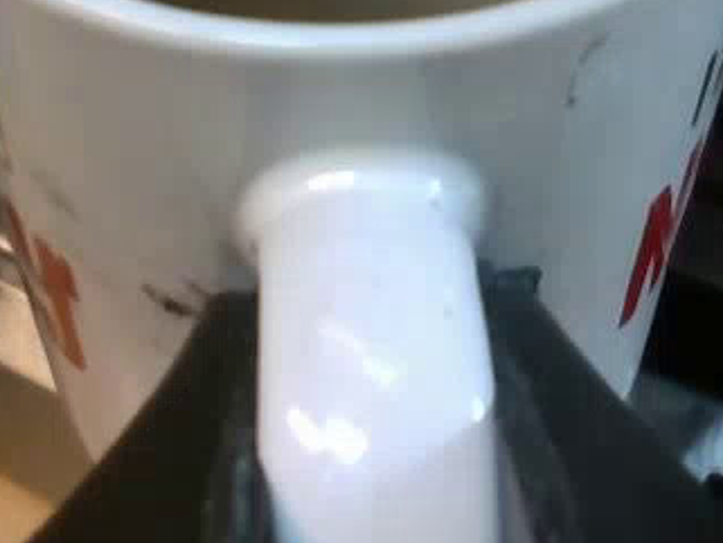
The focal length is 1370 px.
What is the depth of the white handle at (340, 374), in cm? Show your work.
Real size ≈ 1.6 cm
Edge pixels: (260, 378), (490, 367)
Size in the image = √((490 − 260)² + (378 − 367)²) = 230 px
Distance = focal length × real size ÷ size in the image = 1370 × 1.6 ÷ 230 = 9.5 cm
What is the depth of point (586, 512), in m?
0.076
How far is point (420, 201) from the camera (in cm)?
10.8
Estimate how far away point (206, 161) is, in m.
0.110
